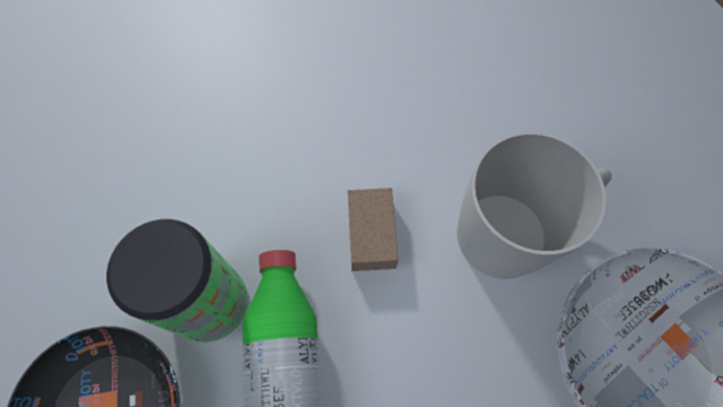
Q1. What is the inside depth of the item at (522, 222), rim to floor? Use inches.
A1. about 4.0 inches

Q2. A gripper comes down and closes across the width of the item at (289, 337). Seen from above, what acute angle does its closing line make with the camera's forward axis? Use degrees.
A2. about 84 degrees

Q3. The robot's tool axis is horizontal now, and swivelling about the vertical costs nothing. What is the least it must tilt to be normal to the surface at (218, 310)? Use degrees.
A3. about 0 degrees

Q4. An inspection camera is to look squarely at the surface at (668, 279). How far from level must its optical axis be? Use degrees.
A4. about 46 degrees

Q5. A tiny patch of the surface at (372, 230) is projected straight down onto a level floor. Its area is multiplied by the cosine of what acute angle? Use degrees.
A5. about 0 degrees

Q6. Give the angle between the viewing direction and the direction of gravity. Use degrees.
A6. about 22 degrees

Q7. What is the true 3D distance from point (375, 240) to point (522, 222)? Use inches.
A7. about 5.4 inches

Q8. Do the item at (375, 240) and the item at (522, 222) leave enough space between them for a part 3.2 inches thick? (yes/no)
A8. no

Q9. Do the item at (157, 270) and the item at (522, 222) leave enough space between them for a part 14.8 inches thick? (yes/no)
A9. no

